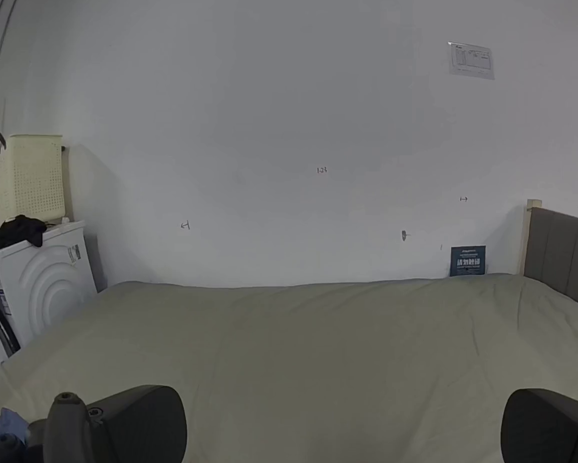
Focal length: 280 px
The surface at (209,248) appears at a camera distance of 128.9 cm.
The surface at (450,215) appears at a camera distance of 107.3 cm.
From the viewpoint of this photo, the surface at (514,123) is 93.3 cm away.
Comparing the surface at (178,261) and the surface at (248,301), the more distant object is the surface at (178,261).
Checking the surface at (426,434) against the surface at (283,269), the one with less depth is the surface at (426,434).
